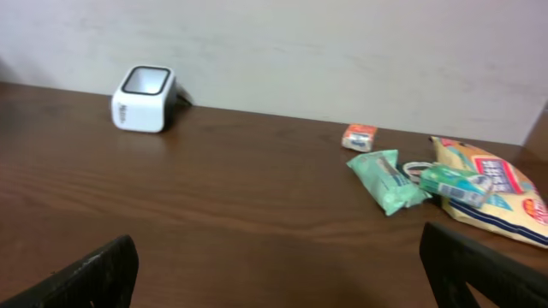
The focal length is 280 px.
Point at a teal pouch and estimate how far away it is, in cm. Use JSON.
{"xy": [396, 192], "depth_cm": 36.4}
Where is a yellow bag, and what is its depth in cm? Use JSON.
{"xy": [512, 214], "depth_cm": 34.6}
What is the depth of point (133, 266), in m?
0.092
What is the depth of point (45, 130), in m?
0.466
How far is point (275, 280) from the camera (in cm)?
27.1
